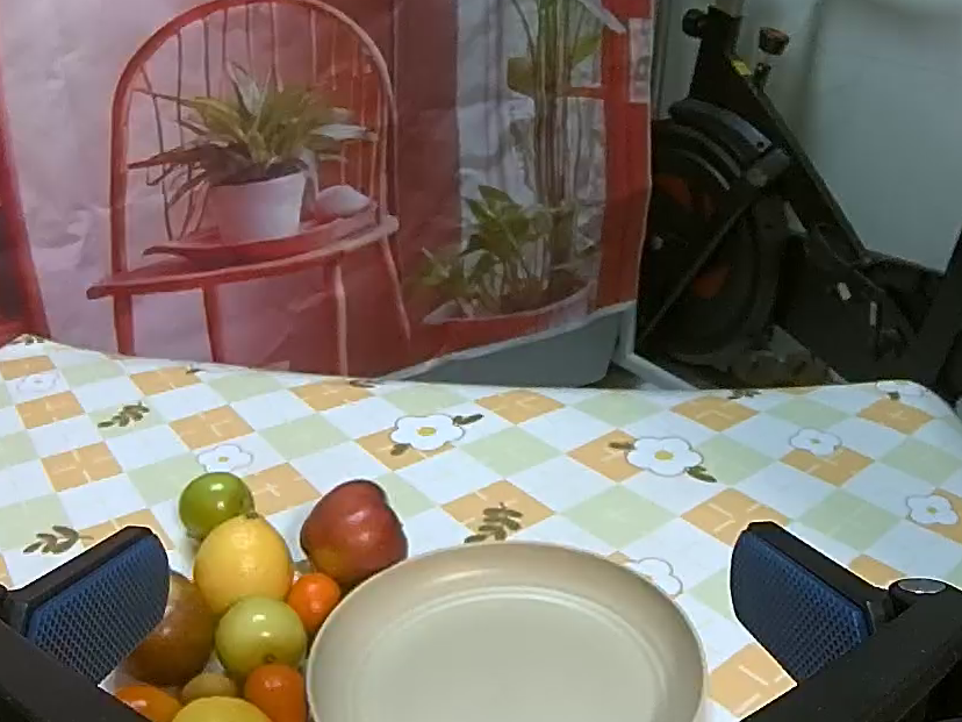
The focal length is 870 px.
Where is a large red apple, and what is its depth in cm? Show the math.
Location: (350, 535)
Edges: (308, 556), (393, 510)
Size in the image = sqrt((393 - 308)^2 + (556 - 510)^2) = 97 px
True size: about 5.4 cm
Distance from the camera = focal length * true size / size in the image = 870 * 5.4 / 97 = 48.4 cm
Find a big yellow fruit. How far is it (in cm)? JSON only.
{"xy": [241, 562], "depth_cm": 44.2}
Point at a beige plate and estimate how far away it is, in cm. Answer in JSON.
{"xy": [479, 656], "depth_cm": 43.4}
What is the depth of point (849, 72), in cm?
148.3
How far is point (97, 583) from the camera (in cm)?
10.6
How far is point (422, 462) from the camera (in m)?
0.624
